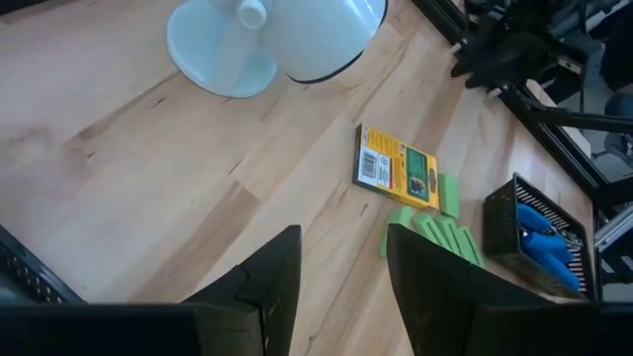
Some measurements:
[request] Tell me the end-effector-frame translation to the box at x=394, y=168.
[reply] 73 millimeters to the right, then 53 millimeters down, then 244 millimeters forward
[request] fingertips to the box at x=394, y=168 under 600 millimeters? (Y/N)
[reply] Y
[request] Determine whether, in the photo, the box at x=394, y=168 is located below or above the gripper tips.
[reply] above
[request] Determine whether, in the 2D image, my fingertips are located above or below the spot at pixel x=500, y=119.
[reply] below
